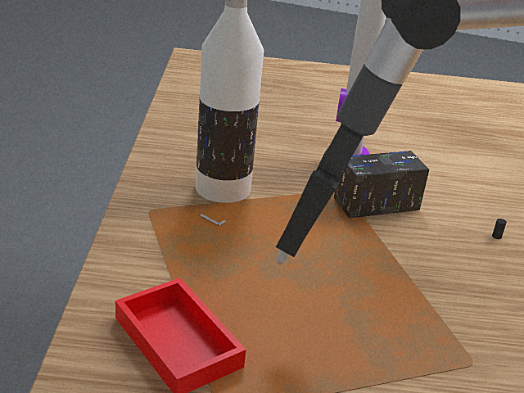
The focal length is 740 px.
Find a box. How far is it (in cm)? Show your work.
Position in the image: (381, 184)
Edges: (378, 153), (385, 213)
Size in the image = √((385 - 378)² + (213 - 153)²) = 60 px
Actual size ≈ 9.4 cm
Depth = focal length × actual size / size in the image = 740 × 9.4 / 60 = 115.9 cm
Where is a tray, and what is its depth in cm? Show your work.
Position in the image: (179, 336)
Edges: (146, 359), (209, 310)
Size in the image = √((209 - 146)² + (359 - 310)²) = 80 px
Actual size ≈ 9.3 cm
Depth = focal length × actual size / size in the image = 740 × 9.3 / 80 = 86.0 cm
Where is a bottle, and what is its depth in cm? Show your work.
Position in the image: (228, 106)
Edges: (199, 99), (258, 102)
Size in the image = √((258 - 199)² + (102 - 99)²) = 59 px
Actual size ≈ 8.5 cm
Depth = focal length × actual size / size in the image = 740 × 8.5 / 59 = 106.6 cm
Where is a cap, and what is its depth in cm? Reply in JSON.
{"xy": [499, 228], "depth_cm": 111.0}
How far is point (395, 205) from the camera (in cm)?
114.6
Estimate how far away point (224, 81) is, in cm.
103.1
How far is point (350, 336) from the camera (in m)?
0.91
